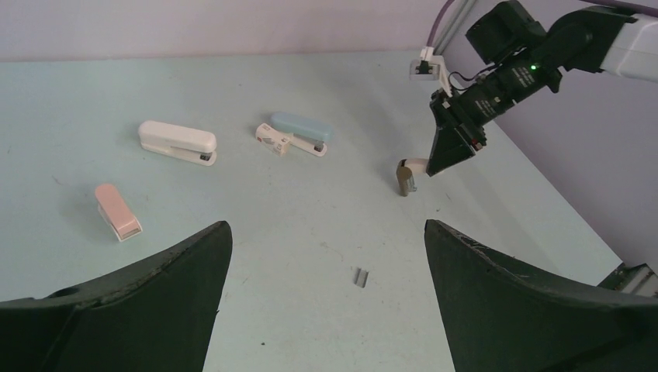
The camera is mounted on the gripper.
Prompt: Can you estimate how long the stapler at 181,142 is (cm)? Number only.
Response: 10.5

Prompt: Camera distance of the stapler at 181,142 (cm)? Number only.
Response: 46.2

